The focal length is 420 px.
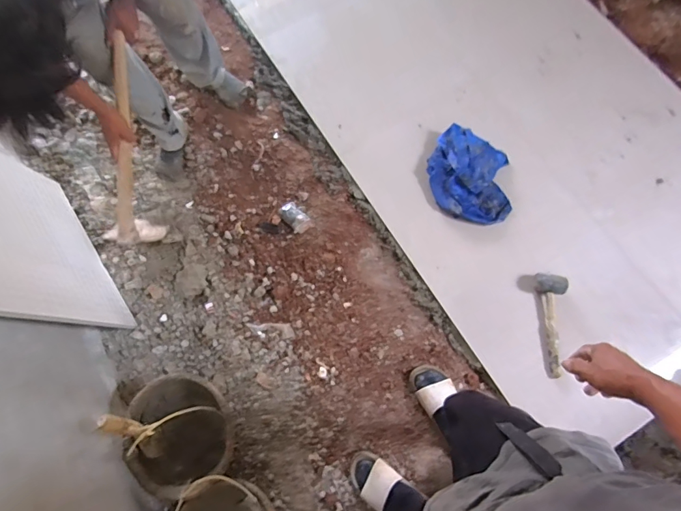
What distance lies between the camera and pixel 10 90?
21.44 inches

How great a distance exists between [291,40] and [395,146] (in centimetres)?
62.5

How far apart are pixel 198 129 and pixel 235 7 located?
0.558 m

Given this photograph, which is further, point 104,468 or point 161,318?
point 161,318

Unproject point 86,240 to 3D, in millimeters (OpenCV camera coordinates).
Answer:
(-810, -47, 1357)

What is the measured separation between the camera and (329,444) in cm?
121.0

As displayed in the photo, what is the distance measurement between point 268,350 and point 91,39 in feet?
3.152

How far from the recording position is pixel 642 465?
1.179m

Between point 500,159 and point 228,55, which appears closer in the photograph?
point 500,159

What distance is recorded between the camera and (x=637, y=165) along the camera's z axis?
1440mm

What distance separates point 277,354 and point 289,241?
0.364m

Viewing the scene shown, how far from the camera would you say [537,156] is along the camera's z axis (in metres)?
1.432

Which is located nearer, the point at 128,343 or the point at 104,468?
the point at 104,468

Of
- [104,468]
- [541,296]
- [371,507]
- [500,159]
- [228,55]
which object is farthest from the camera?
[228,55]

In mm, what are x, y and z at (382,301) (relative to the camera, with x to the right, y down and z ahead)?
(133, 145, 1335)

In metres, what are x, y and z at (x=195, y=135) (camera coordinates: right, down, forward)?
(-0.519, -0.429, 1.523)

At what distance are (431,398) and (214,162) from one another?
3.442ft

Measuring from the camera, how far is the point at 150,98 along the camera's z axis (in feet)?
4.397

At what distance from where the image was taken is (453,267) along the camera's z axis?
52.58 inches

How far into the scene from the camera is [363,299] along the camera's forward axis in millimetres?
1345

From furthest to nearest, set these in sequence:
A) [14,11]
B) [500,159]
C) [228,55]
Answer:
[228,55] → [500,159] → [14,11]

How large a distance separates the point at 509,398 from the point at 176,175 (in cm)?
129.1

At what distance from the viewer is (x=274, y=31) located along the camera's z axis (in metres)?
1.667
